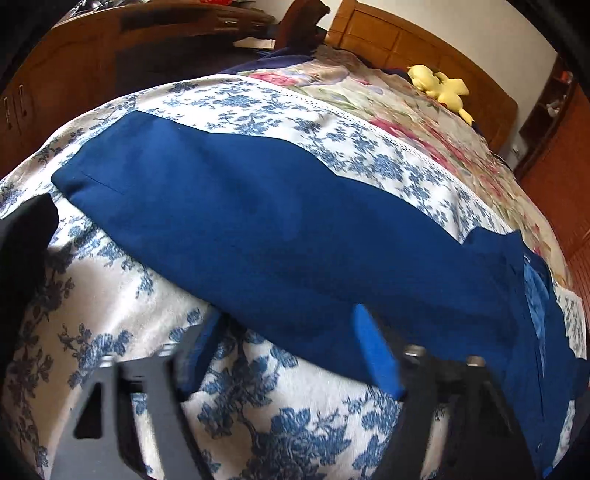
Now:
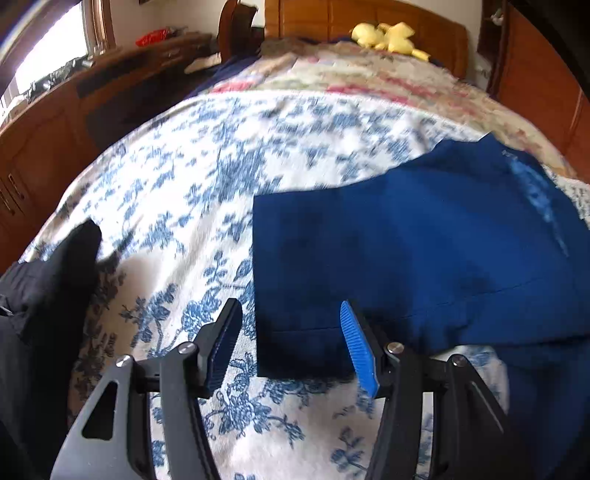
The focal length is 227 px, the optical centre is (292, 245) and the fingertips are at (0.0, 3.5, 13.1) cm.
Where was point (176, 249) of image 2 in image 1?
[141, 283]
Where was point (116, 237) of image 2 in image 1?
[77, 223]
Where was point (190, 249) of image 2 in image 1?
[159, 291]
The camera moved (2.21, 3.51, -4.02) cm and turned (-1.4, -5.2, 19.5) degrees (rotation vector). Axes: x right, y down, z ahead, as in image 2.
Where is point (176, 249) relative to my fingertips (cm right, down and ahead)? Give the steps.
In image 1: (141, 283)
Lens distortion: too large to triangulate
Depth by eye ~ 14.0 cm
Right of the camera ~ -7.9 cm
Down from the camera ~ 0.3 cm
From the fingertips = (right, down, depth) - fingertips = (-7.9, 0.3, 14.0) - (0.0, 3.5, 13.1) = (-7.9, -3.2, 0.9) cm
Between the fingers? no
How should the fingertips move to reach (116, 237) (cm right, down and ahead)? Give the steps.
In image 1: (77, 223)
Lens distortion: too large to triangulate
Depth by eye ~ 14.8 cm
Right of the camera ~ -14.8 cm
Down from the camera ~ -0.6 cm
From the fingertips = (right, down, depth) - fingertips = (-14.8, -0.6, 14.8) - (0.0, 3.5, 13.1) = (-14.8, -4.1, 1.7) cm
Between the fingers? no
